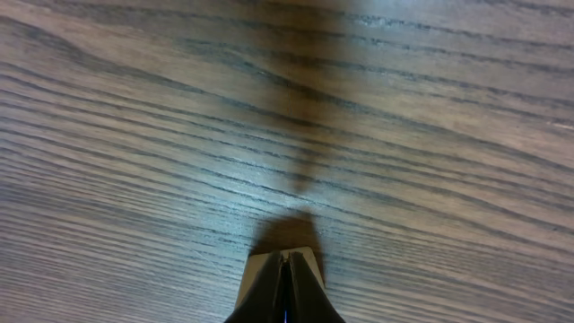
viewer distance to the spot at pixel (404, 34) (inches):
3.4
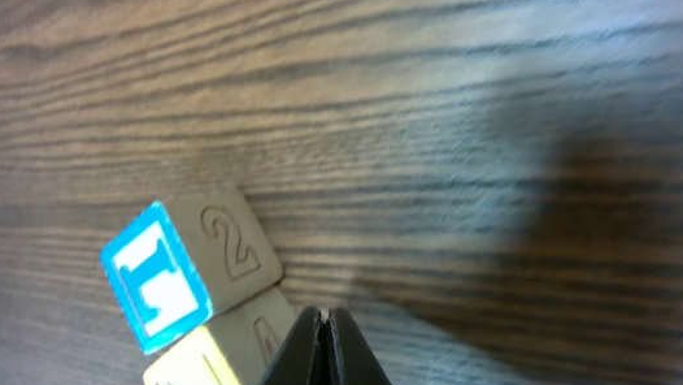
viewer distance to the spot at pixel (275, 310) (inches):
4.6
